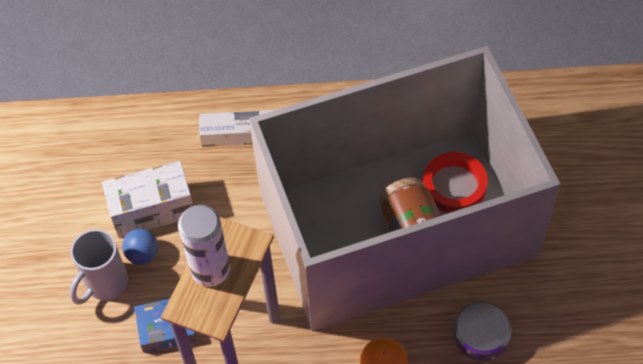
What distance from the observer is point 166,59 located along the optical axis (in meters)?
3.13

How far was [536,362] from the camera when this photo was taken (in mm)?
1783

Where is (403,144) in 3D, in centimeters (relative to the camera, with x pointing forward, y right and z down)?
(195.2, 13.3, -6.1)

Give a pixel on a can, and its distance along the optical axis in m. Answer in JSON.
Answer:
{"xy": [482, 331], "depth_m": 1.772}

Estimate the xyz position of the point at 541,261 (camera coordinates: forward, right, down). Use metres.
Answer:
(1.868, 0.344, 0.124)

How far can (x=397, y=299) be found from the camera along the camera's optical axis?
6.003 feet

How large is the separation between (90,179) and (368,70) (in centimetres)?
126.5

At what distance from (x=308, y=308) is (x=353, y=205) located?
0.24 meters

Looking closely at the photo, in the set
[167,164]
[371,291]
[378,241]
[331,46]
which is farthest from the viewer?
[331,46]

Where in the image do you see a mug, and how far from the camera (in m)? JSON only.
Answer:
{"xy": [100, 277], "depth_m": 1.790}

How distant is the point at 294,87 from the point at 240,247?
508 millimetres

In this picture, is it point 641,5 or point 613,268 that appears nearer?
point 613,268

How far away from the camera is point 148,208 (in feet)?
6.11

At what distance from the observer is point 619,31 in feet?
10.28

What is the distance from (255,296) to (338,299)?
16.1cm

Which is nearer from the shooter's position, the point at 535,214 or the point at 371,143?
the point at 535,214

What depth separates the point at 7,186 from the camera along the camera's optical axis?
1.97m

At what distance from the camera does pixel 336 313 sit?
1.79 metres

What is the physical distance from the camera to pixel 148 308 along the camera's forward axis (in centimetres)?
181.7
